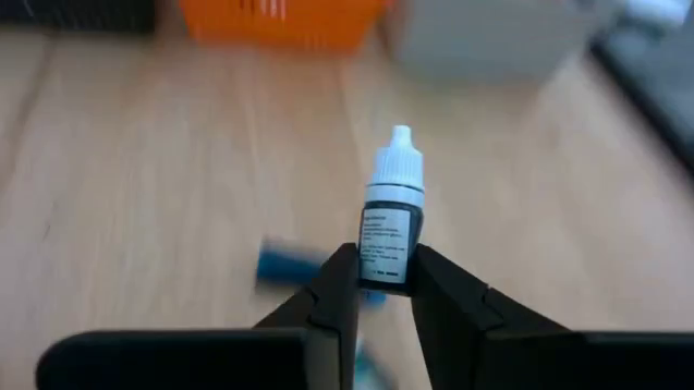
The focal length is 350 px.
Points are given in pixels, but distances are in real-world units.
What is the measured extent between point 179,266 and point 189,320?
0.088 ft

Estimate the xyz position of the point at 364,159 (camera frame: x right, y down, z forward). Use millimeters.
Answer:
(12, -23, 232)

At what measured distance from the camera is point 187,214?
18.2 cm

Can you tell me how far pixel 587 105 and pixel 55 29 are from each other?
44.0cm

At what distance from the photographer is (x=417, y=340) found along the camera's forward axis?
0.176 m

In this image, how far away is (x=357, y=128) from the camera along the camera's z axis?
0.808ft

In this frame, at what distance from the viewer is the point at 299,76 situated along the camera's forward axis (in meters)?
0.260

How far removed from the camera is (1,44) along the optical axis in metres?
0.211

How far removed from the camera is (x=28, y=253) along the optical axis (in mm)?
154

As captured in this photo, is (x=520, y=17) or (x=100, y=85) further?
(x=520, y=17)

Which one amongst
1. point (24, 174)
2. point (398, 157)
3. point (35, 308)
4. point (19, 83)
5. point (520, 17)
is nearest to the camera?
point (398, 157)

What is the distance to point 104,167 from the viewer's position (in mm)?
185

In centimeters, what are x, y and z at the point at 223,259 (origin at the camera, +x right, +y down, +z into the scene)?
(-6.1, 3.2, 17.4)

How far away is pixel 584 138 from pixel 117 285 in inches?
14.15

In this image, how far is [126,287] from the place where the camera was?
15.7 centimetres

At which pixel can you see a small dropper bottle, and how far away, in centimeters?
[387,221], 9.6 centimeters

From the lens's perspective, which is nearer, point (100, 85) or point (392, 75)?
point (100, 85)

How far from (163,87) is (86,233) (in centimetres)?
10.5
